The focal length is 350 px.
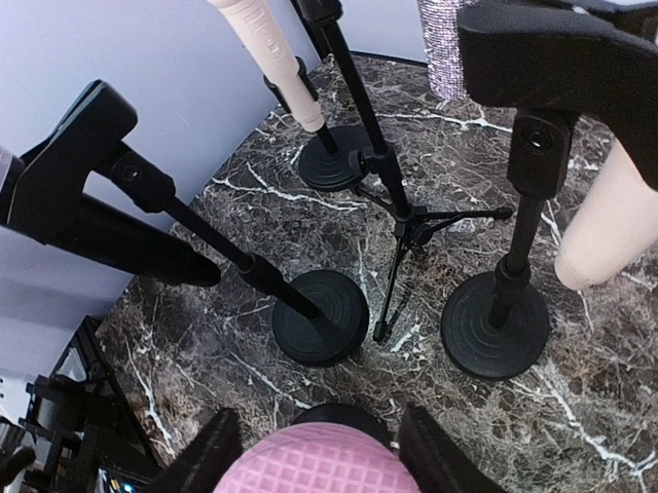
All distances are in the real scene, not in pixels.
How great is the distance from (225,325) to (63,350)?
409mm

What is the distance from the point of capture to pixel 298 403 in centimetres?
35.0

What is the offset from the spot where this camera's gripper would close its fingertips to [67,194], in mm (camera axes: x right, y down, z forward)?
(-119, -77, 42)

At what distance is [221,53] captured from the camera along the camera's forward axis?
21.21 inches

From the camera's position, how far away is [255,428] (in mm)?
352

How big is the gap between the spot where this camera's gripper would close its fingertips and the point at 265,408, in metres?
0.30

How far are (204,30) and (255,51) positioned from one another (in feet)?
1.08

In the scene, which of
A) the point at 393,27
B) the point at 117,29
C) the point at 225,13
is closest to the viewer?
the point at 225,13

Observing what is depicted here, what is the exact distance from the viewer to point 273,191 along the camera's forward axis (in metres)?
0.51

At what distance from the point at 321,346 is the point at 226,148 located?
1.467ft

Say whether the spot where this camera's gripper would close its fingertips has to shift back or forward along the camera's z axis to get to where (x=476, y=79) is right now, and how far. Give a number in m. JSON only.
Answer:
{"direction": "back", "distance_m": 0.017}

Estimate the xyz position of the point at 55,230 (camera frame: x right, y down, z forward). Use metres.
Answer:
(-0.126, -0.008, 0.135)

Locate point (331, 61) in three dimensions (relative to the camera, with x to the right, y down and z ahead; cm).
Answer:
(2.3, -36.2, 62.1)

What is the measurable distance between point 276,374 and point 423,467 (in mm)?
335

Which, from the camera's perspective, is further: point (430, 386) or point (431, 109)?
point (431, 109)

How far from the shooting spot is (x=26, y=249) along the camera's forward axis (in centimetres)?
42.5

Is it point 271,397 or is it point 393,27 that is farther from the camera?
point 393,27

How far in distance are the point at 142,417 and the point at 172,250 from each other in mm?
350

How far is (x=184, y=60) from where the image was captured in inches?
19.52

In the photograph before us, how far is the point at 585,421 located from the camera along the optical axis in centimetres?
23.2

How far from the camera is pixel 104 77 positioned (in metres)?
0.42

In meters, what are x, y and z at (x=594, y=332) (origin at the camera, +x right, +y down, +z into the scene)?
(0.268, 0.083, 0.264)

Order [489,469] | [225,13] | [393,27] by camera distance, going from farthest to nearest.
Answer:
[393,27] → [489,469] → [225,13]

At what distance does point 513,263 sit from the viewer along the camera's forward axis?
0.18m

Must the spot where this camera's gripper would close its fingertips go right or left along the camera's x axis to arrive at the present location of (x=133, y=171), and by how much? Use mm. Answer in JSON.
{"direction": "left", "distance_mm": 97}

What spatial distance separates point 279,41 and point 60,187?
21.6 centimetres

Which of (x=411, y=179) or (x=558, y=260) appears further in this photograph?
(x=411, y=179)
